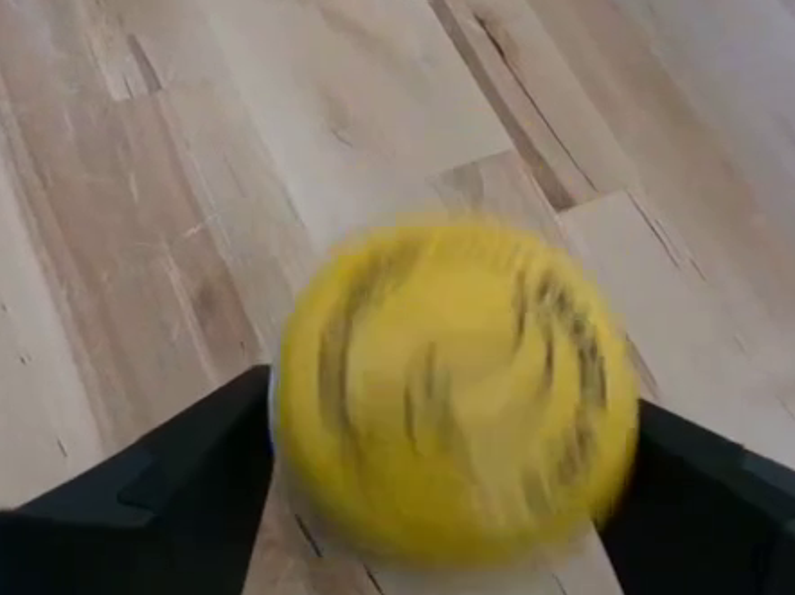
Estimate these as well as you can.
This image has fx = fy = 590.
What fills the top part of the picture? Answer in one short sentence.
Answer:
It is a wooden surface made of joined planks.
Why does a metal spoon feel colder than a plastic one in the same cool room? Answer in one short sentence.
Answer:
Metal carries heat away from your hand faster than plastic does.
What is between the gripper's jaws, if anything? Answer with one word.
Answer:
Lid
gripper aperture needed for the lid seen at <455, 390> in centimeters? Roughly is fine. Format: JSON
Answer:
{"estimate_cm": 5}
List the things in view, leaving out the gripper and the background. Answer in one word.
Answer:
Lid
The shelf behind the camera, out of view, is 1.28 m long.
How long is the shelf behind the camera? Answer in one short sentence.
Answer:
The shelf is 1.28 m long.
